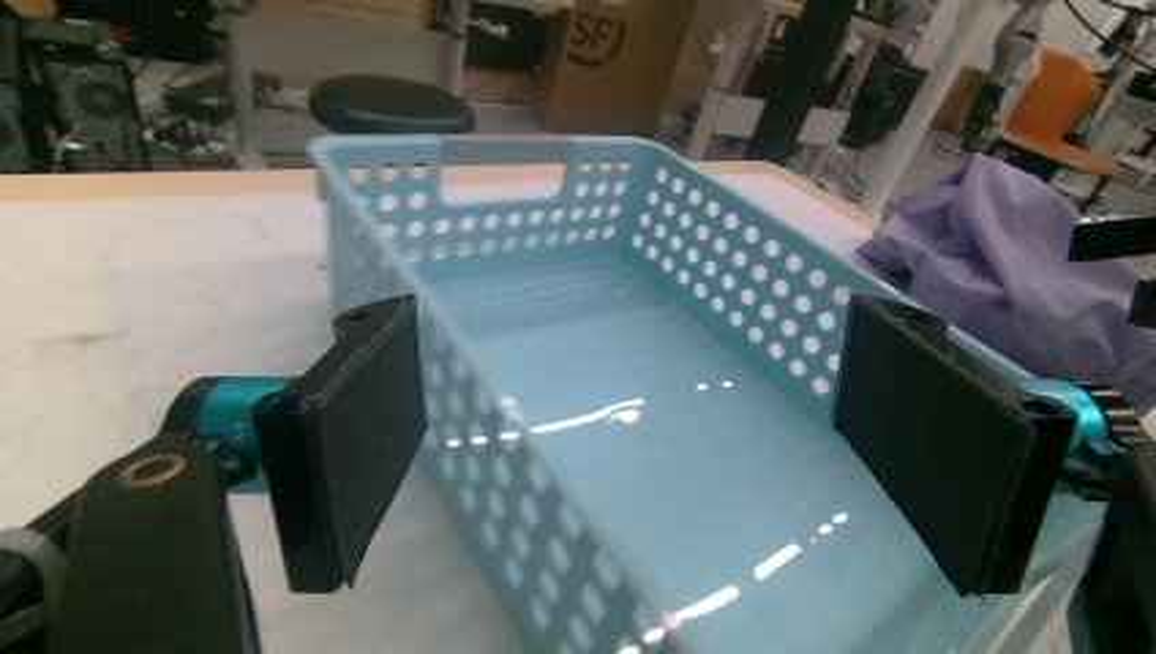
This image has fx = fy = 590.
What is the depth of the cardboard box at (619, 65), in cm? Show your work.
Real span ≈ 56.5 cm
Opposite edges: (542, 63), (673, 68)
Span in pixels = √((673 - 542)² + (68 - 63)²) = 131 px
Distance from the camera = focal length × real span / span in pixels = 590 × 56.5 / 131 = 254.5 cm
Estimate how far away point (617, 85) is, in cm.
254.8
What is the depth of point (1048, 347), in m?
0.382
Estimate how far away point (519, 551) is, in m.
0.177
